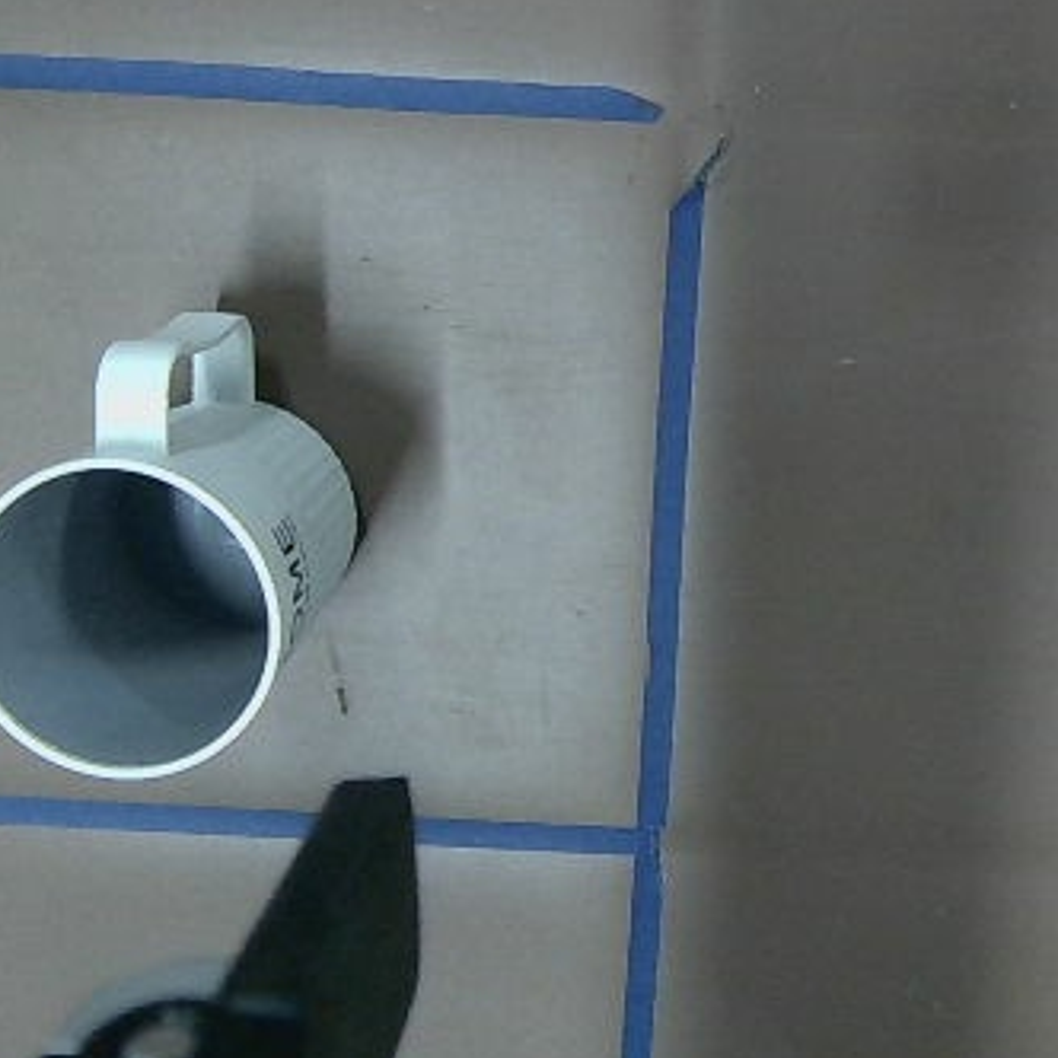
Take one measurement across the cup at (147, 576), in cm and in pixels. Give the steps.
Actual span ≈ 11.4 cm
Endpoints: (22, 744), (274, 408)
Span in pixels = √((274 - 22)² + (744 - 408)²) = 420 px
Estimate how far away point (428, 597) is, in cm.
47.0
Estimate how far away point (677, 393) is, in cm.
45.8
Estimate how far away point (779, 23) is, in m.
0.436
